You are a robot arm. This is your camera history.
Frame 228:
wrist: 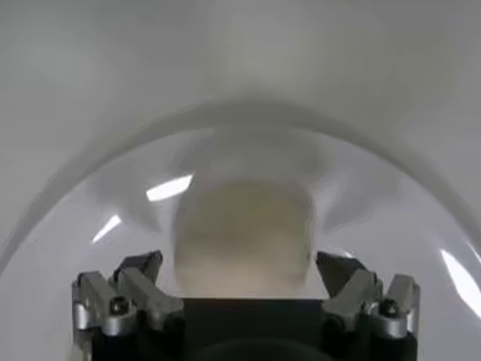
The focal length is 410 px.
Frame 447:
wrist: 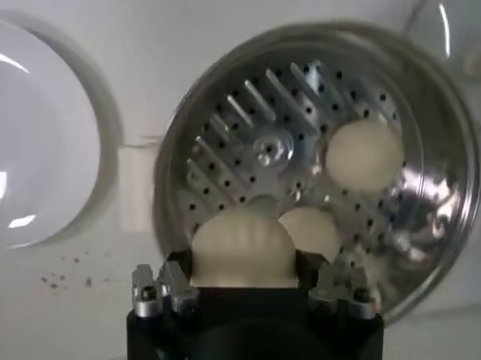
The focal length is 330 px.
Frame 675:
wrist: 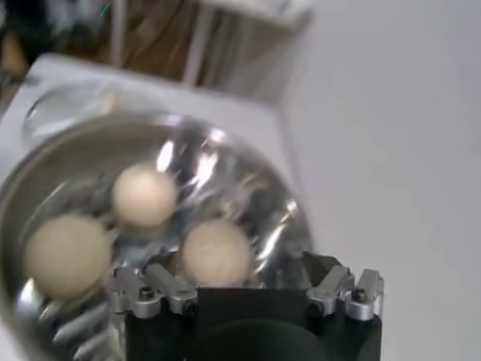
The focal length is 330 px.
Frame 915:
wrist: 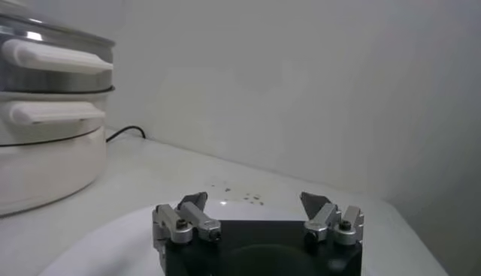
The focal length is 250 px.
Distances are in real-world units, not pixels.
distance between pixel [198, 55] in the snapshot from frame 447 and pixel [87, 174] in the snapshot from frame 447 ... 0.23 m
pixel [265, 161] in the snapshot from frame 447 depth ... 0.34 m
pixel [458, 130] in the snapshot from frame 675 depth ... 0.40 m
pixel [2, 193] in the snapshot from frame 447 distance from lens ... 0.46 m
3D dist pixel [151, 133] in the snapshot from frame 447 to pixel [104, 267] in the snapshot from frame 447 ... 0.23 m
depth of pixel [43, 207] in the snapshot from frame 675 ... 0.32 m
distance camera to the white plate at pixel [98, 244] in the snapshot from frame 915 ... 0.24 m
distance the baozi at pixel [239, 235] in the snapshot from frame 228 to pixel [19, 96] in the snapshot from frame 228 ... 0.17 m
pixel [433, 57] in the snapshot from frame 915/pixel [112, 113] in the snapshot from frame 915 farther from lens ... pixel [112, 113] in the snapshot from frame 915
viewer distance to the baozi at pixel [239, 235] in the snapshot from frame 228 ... 0.26 m
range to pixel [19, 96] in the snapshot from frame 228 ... 0.27 m
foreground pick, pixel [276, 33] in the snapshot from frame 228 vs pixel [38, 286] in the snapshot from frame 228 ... pixel [38, 286] in the snapshot from frame 228
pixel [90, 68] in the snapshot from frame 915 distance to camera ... 0.28 m
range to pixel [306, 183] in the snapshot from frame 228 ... 0.26 m
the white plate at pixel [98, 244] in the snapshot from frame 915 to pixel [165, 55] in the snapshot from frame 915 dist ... 0.48 m
